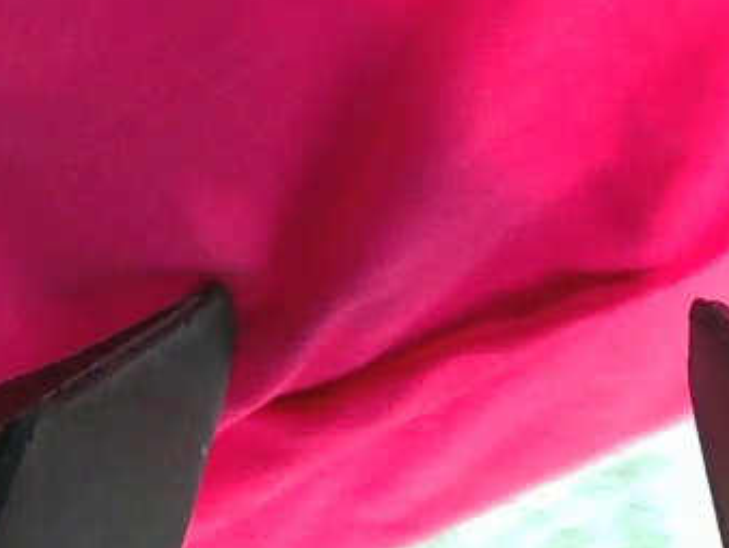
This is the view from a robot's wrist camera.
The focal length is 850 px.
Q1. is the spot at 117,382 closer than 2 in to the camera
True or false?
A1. False

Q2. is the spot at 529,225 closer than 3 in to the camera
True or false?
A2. False

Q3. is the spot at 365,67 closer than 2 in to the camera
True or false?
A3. False

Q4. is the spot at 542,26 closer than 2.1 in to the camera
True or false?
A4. False

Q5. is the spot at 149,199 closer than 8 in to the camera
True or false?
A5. True

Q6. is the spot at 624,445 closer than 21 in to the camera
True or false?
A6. True

